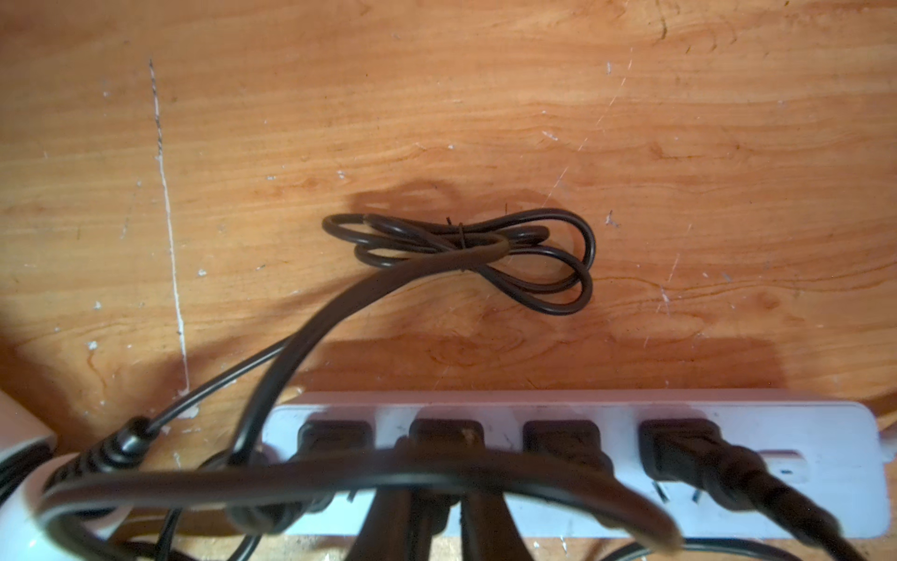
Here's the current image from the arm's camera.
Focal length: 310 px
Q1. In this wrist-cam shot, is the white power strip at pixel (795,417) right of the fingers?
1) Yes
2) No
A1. 1

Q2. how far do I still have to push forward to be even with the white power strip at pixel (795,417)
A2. 2.0cm

